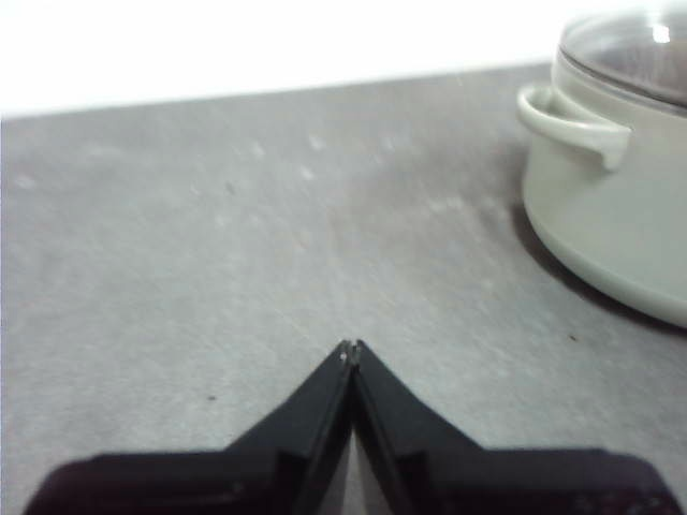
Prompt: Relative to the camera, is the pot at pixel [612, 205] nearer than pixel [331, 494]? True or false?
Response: false

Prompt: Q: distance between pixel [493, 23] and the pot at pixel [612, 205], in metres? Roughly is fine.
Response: about 0.50 metres

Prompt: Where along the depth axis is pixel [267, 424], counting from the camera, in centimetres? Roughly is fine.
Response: about 9 centimetres

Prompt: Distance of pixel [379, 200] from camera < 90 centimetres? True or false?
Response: true

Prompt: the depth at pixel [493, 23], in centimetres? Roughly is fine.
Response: about 68 centimetres

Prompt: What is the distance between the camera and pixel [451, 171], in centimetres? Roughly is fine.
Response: about 47 centimetres

